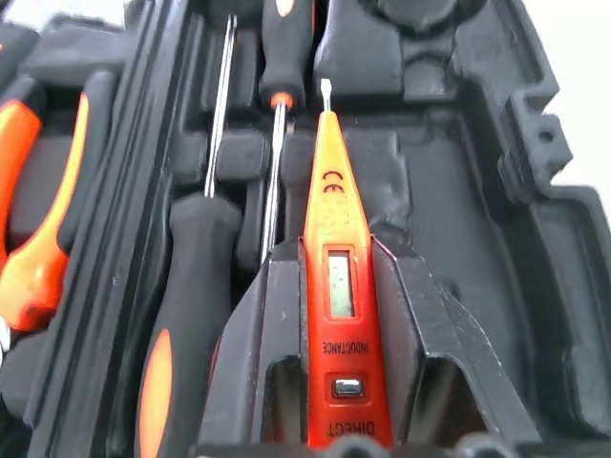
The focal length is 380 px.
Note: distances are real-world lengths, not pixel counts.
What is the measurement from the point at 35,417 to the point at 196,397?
0.04m

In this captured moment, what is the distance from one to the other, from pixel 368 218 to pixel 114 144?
0.300 feet

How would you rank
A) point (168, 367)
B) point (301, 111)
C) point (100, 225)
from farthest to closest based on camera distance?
point (301, 111)
point (100, 225)
point (168, 367)

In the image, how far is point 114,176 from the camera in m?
0.12

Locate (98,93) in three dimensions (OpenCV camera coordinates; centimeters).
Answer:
(-8.0, -5.4, 14.3)

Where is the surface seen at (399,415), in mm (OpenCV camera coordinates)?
(16, 32, 66)

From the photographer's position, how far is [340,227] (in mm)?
92

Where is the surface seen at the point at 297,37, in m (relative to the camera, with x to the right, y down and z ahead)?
(-0.003, -0.080, 0.152)

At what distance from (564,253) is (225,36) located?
15.3 cm

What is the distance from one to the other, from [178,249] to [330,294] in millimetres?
54

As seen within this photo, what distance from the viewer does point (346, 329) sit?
7.9 centimetres

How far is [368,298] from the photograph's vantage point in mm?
83

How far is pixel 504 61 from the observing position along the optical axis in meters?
0.14

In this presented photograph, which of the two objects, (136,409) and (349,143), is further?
(349,143)

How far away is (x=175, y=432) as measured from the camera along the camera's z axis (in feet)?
0.29

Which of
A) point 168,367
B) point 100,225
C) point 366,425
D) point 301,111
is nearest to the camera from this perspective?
point 366,425

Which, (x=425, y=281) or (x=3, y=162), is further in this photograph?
(x=3, y=162)

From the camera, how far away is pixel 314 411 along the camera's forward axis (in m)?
0.07

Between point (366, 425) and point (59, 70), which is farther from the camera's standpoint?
point (59, 70)

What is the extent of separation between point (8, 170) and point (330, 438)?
14.6cm

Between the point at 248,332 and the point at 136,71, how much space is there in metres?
0.13

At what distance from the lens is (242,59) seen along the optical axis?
160 millimetres

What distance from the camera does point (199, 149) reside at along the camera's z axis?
133 millimetres
